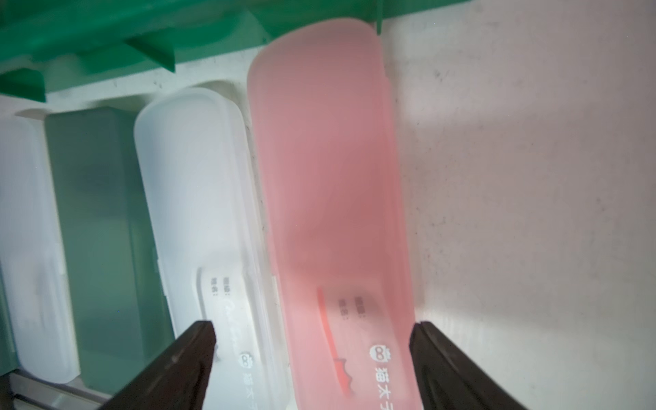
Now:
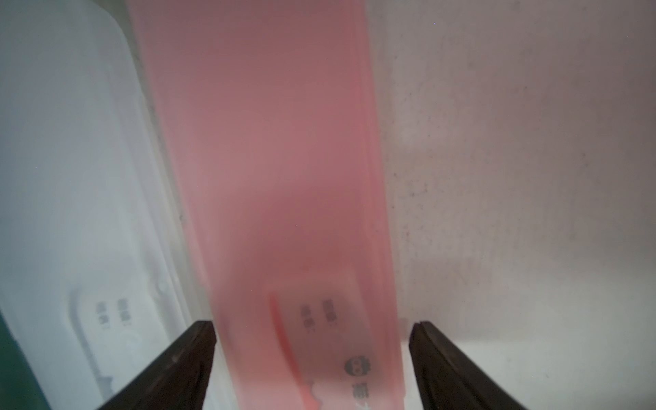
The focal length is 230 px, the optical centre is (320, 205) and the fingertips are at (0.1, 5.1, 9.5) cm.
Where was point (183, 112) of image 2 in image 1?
[272, 161]
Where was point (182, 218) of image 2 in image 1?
[264, 228]
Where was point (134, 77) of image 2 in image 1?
[245, 138]
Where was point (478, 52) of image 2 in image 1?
[486, 117]
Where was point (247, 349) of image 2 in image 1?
[299, 325]
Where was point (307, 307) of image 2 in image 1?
[343, 300]
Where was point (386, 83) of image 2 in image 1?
[410, 141]
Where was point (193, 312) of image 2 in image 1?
[267, 293]
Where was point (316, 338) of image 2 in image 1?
[349, 324]
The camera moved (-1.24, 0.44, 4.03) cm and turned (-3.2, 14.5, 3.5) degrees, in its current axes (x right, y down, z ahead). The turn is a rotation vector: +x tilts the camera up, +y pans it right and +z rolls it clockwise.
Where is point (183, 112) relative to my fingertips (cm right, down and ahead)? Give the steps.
Match in image 1: (272, 161)
Lens distortion: small
Corrected for the turn = (272, 161) rotated by (3.2, -14.5, -3.5) degrees = (202, 148)
Shift in y = 148 - 112 = 36 px
Pixels from centre = 148 - 205 = -57 px
Depth = (focal length × move down - pixels from centre × move ahead) / shift = (230 × 0.44 - (-57) × 4.03) / 36 = (101.2 - (-229.71)) / 36 = 330.91 / 36 = 9.2 cm
Right of the camera ≈ -5.5 cm
Down from the camera ≈ -3.4 cm
Offset = (right, down, depth) - fingertips = (-5.5, -3.4, 9.2) - (0.1, 5.1, 9.5) = (-5.6, -8.5, -0.3) cm
If I closed now, would that point be between the fingertips? no
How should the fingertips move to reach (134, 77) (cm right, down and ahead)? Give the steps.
Match in image 1: (245, 138)
Lens distortion: small
Corrected for the turn = (245, 138) rotated by (3.2, -14.5, -3.5) degrees = (166, 121)
Shift in y = 121 - 77 = 44 px
Pixels from centre = 121 - 205 = -84 px
Depth = (focal length × move down - pixels from centre × move ahead) / shift = (230 × 0.44 - (-84) × 4.03) / 44 = (101.2 - (-338.52)) / 44 = 439.72 / 44 = 10.0 cm
Right of the camera ≈ -8.1 cm
Down from the camera ≈ -5.2 cm
Offset = (right, down, depth) - fingertips = (-8.1, -5.2, 10.0) - (0.1, 5.1, 9.5) = (-8.2, -10.3, 0.5) cm
If I closed now, would that point be between the fingertips? no
